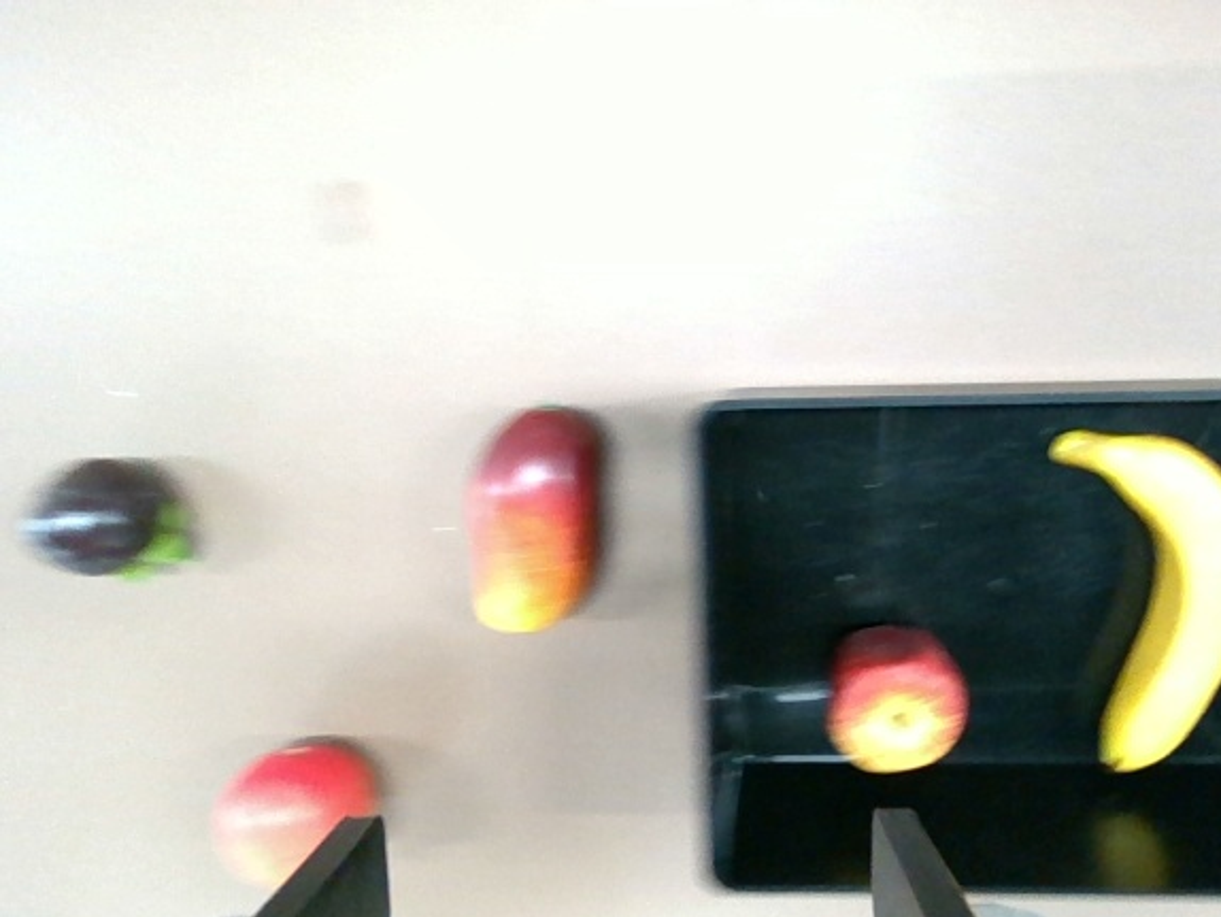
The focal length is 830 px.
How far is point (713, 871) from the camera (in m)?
0.411
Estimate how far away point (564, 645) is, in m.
0.474
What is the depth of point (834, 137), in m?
0.387
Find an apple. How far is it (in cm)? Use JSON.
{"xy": [900, 696], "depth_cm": 40.1}
